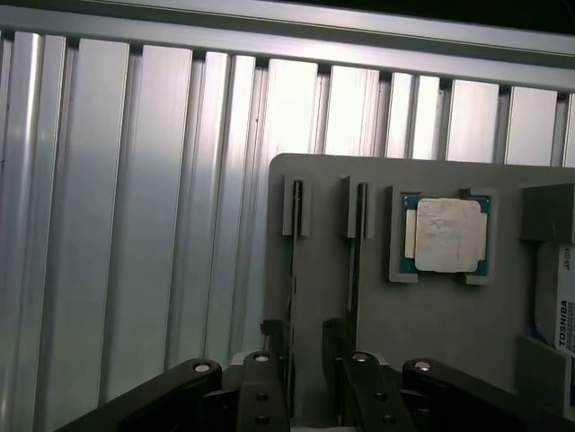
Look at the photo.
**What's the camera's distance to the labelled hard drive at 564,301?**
7.6 inches

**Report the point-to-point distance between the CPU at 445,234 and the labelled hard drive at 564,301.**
2.9 inches

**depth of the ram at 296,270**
8.6 inches

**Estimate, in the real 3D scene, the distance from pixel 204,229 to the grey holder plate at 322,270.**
3.1 inches

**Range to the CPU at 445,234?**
8.1 inches

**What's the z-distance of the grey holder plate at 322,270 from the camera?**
8.6 inches

